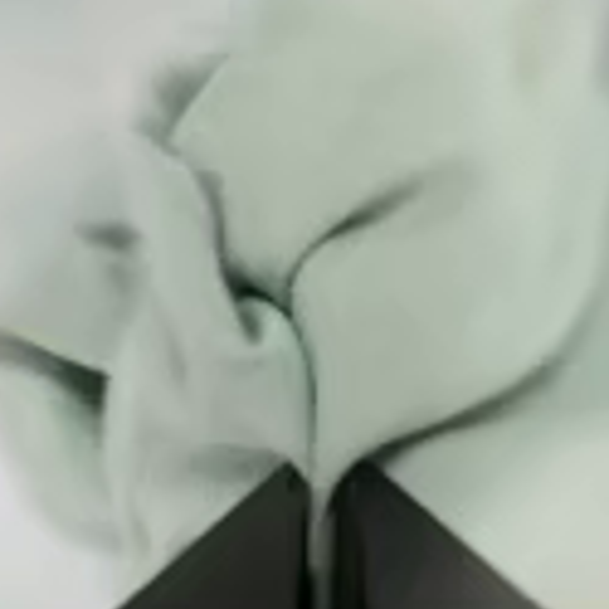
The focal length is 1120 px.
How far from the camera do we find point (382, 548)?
0.503 feet

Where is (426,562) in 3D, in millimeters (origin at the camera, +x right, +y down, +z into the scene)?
(16, 34, 148)

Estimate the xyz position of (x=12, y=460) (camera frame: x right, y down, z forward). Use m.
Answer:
(-0.085, 0.045, 0.327)

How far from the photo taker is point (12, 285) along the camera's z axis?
0.320 m

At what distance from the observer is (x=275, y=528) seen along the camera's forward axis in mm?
159

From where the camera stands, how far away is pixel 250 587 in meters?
0.139

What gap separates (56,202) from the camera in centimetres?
31.6

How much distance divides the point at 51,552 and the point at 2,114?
128 millimetres

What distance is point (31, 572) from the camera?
0.331m

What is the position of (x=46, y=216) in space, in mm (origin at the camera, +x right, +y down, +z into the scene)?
(-73, -25, 317)

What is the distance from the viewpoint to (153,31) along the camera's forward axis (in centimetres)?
30.8

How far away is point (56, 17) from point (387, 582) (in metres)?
0.214

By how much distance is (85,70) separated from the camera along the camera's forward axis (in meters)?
0.309

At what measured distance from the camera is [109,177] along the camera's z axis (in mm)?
315

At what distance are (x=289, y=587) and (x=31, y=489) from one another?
0.202 metres
